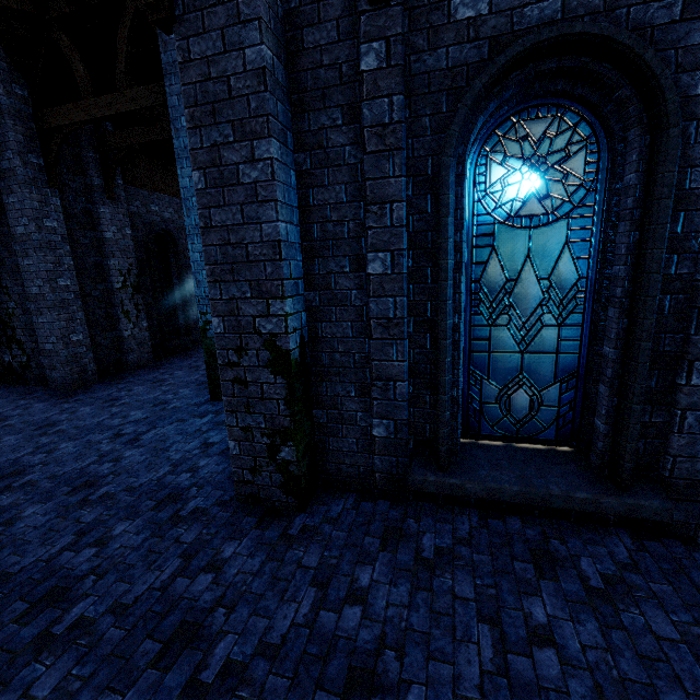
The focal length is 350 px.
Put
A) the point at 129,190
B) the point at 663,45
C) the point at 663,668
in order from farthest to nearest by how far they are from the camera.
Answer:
the point at 129,190 > the point at 663,45 > the point at 663,668

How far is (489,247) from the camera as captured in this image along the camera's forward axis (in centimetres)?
390

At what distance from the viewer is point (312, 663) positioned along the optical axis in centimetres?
264

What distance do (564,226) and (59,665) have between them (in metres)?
5.92

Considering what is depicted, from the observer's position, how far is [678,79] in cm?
288

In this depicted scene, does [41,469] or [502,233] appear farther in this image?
[41,469]

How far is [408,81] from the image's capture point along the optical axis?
3.40 metres

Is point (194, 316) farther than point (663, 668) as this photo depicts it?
Yes

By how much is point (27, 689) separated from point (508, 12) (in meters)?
6.64

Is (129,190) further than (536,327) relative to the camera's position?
Yes

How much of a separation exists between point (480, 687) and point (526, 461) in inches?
86.4

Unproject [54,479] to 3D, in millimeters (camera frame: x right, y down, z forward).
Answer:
(-4478, 1961, 5297)

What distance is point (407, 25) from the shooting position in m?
3.30

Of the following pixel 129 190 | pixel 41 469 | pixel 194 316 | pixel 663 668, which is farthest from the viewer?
pixel 194 316

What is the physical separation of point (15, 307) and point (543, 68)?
1300 centimetres

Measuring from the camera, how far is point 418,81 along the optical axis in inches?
133

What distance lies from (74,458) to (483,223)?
720 cm

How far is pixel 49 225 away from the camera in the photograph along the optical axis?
897 cm

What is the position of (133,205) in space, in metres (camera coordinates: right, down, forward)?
(-7.20, -4.83, 11.66)

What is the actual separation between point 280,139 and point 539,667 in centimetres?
501

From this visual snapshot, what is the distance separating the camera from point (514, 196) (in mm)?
3721

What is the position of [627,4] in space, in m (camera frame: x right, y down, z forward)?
(2.27, -2.82, 2.87)

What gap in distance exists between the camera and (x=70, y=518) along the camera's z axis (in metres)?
4.39
